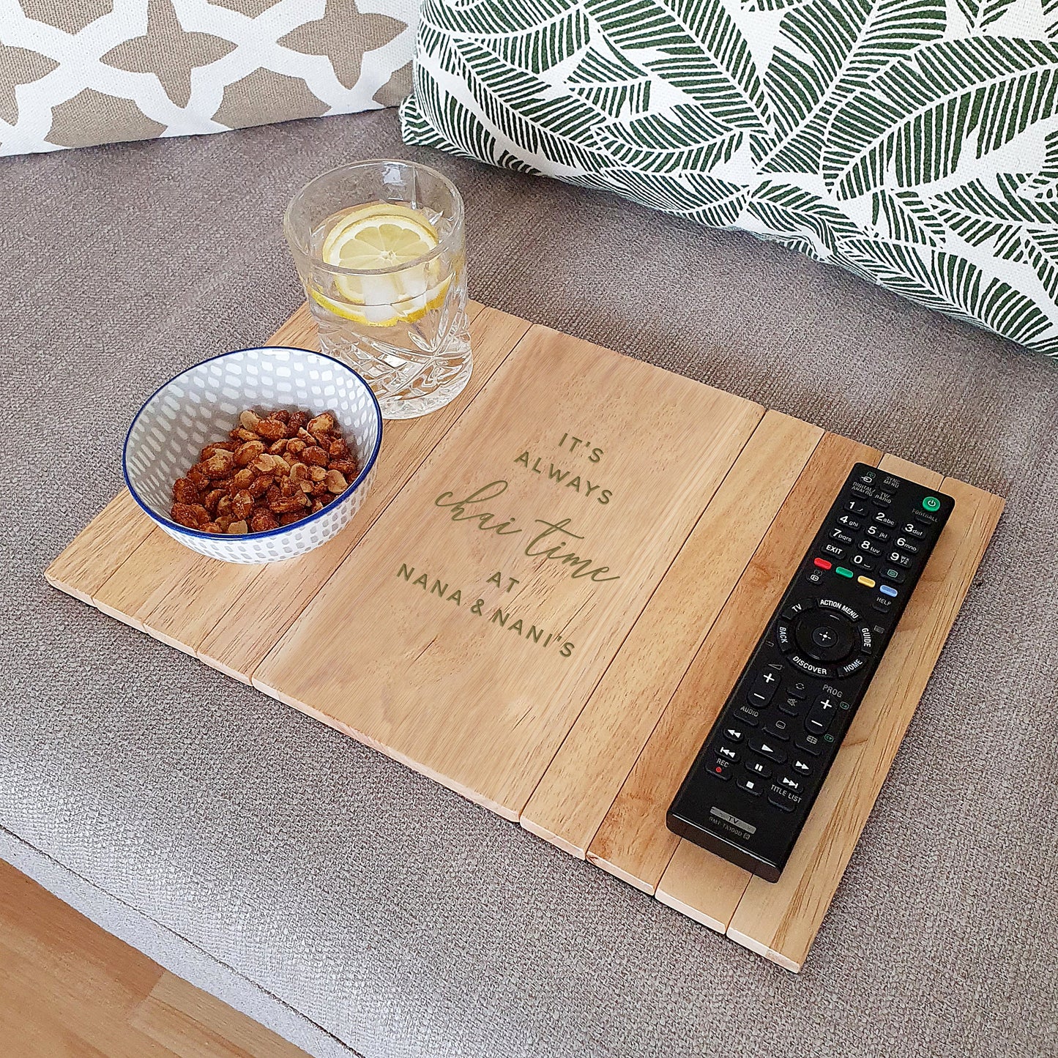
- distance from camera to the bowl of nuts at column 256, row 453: 27.5 in
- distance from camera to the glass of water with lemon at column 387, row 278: 27.3 in
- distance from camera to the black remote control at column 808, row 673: 25.4 in
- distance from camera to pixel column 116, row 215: 34.3 in
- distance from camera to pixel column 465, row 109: 33.0 in
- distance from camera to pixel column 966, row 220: 28.9 in
